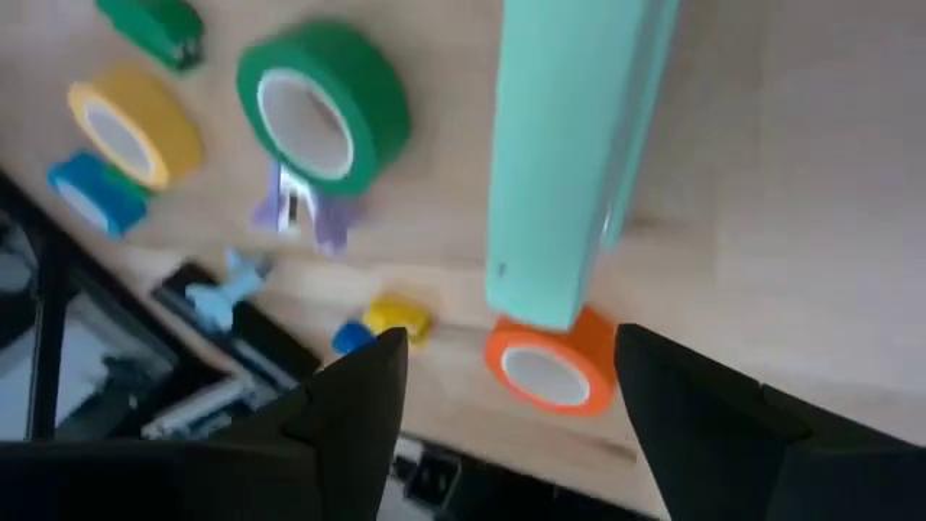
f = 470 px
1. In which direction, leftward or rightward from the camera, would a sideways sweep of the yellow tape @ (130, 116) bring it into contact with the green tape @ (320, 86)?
rightward
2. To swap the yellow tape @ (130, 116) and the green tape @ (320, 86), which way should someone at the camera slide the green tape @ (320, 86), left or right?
left
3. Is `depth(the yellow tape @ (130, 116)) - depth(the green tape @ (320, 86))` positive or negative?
positive
